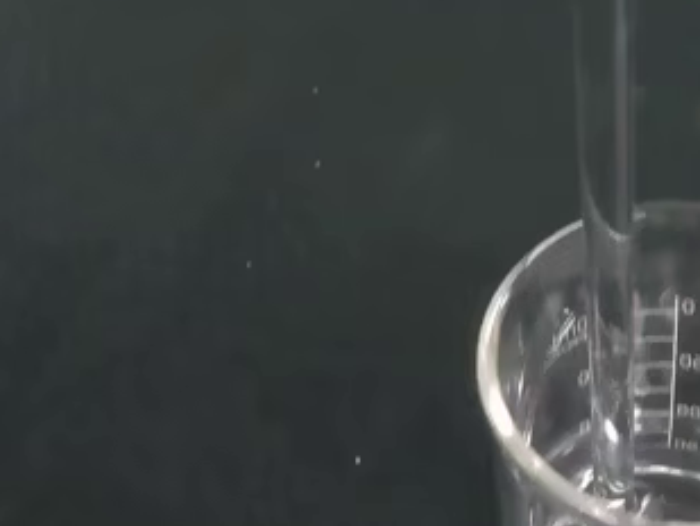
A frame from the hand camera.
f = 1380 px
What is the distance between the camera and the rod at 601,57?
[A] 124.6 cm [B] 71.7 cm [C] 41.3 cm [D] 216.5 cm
C
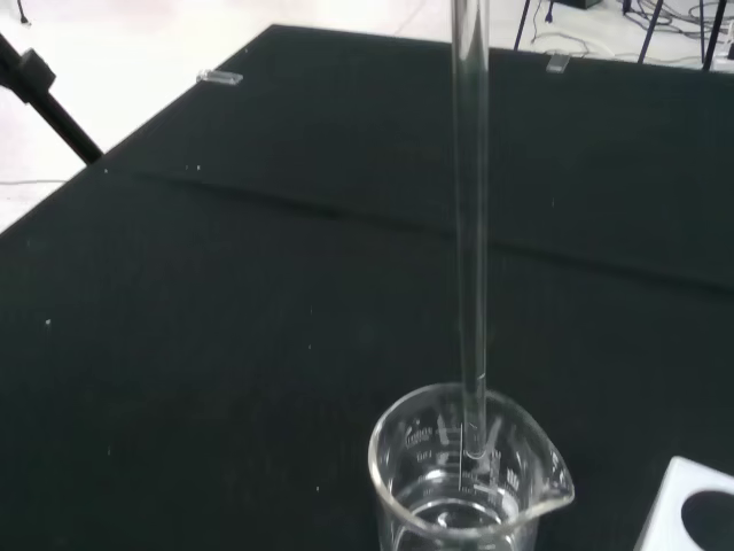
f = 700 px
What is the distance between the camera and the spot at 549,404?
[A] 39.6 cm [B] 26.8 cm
A
